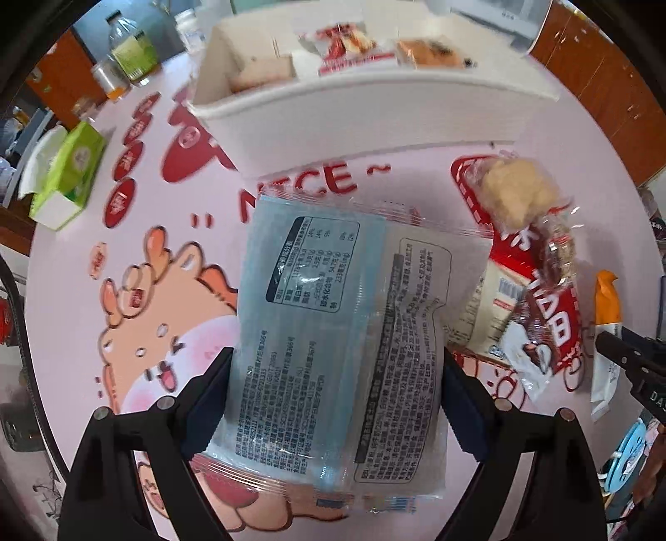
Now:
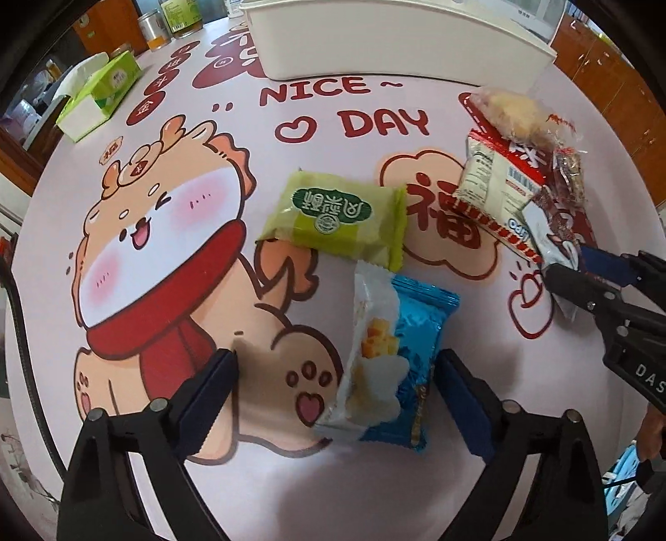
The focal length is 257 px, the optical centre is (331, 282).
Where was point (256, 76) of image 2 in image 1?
[228, 168]
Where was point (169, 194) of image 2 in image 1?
[181, 340]
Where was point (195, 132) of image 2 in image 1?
[182, 258]
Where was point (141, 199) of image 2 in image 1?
[153, 340]
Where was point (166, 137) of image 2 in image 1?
[153, 259]
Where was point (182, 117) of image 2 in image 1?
[162, 230]
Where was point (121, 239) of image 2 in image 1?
[148, 379]
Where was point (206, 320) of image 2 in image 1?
hidden
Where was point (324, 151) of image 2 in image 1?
hidden
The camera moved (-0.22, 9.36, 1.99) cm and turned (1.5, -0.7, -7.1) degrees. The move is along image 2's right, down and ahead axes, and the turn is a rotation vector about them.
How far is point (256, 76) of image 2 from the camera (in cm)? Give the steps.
In image 1: (228, 168)
Lens distortion: too large to triangulate
Depth ≈ 18.1 cm
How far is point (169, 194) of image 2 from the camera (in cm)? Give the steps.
In image 1: (181, 340)
Lens distortion: too large to triangulate
Depth ≈ 14.4 cm
